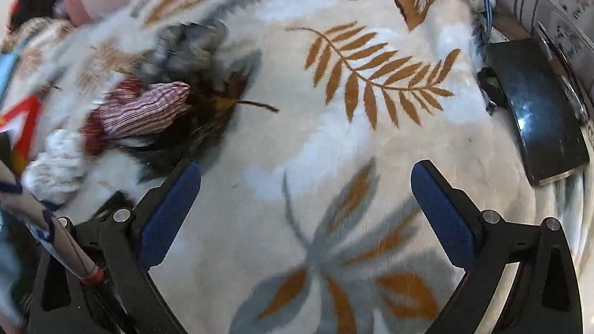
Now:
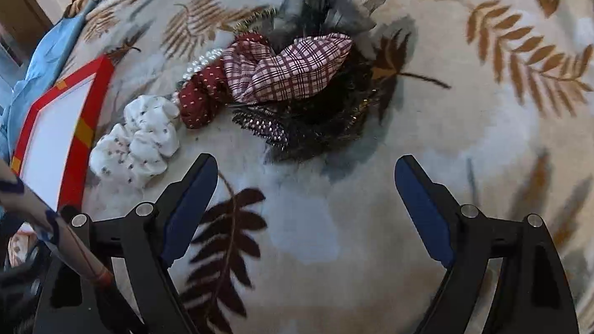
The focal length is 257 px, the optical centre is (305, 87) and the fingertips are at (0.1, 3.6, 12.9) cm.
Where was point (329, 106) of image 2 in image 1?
[183, 134]
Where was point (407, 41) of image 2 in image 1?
[250, 72]
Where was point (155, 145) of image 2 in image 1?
[70, 169]
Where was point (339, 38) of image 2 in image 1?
[179, 85]
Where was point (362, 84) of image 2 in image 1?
[203, 117]
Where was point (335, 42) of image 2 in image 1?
[175, 89]
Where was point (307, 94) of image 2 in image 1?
[158, 129]
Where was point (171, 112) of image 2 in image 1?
[80, 142]
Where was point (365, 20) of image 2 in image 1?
[206, 61]
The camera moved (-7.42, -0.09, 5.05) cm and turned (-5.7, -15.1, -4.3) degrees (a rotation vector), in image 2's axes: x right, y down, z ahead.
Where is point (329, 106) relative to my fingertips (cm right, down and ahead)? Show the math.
Same point in image 1: (183, 134)
Lens distortion: too large to triangulate
Estimated depth ≈ 15.7 cm
Right of the camera = (x - centre x) * depth / focal length = (329 - 305) * 15.7 / 257 = 1.5 cm
Down from the camera = (y - centre y) * depth / focal length = (106 - 87) * 15.7 / 257 = 1.2 cm
From the fingertips = (right, down, depth) - fingertips = (1.5, 1.2, 15.7) - (0.1, 3.6, 12.9) = (1.4, -2.4, 2.8) cm
Between the fingers? no
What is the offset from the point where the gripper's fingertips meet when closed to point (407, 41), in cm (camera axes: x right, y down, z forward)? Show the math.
Same point in image 1: (250, 72)
Lens distortion: too large to triangulate
Estimated depth ≈ 21.0 cm
Right of the camera ≈ 8.9 cm
Down from the camera ≈ -4.0 cm
From the fingertips = (right, down, depth) - fingertips = (8.9, -4.0, 21.0) - (0.1, 3.6, 12.9) = (8.8, -7.6, 8.1) cm
Between the fingers? no
